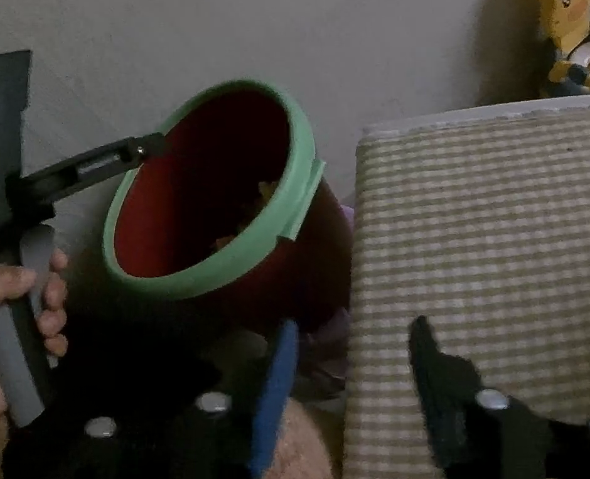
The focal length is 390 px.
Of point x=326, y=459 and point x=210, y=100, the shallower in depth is point x=326, y=459.
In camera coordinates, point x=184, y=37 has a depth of forty-two centimetres.
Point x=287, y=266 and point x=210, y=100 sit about twenty-two centimetres from each other.
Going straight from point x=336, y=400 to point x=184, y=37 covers sixty-three centimetres.
